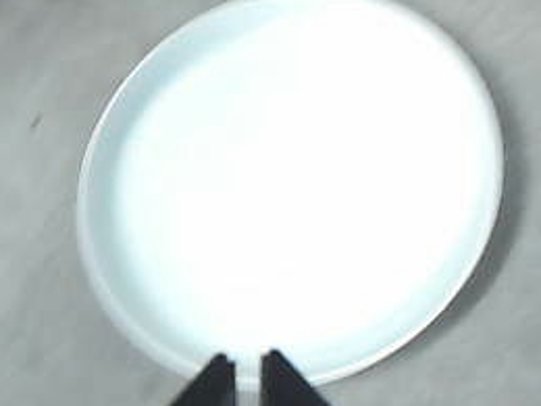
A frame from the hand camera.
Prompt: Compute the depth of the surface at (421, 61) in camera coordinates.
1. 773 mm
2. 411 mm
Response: 2. 411 mm

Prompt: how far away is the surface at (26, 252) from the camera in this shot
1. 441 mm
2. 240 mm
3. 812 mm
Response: 1. 441 mm

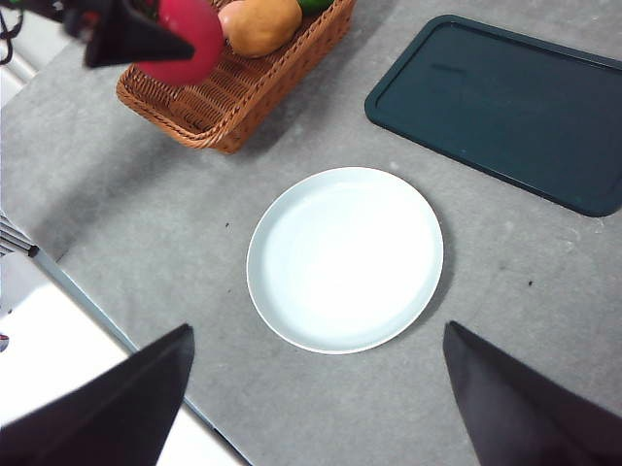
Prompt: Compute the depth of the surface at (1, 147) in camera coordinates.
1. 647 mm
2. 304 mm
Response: 1. 647 mm

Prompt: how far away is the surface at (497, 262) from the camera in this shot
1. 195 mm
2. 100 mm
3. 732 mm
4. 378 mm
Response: 4. 378 mm

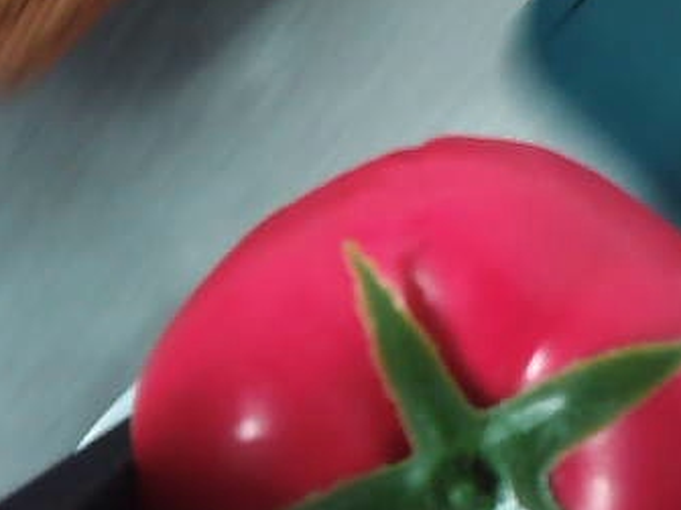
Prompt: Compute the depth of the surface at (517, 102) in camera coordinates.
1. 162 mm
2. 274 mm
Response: 2. 274 mm

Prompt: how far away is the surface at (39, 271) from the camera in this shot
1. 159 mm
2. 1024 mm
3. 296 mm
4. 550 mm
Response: 3. 296 mm

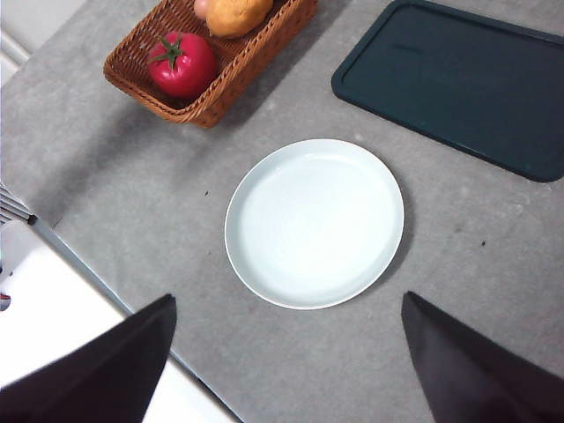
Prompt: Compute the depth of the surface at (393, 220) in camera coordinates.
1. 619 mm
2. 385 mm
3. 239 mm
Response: 2. 385 mm

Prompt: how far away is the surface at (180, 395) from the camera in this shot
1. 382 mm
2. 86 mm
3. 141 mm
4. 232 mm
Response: 1. 382 mm

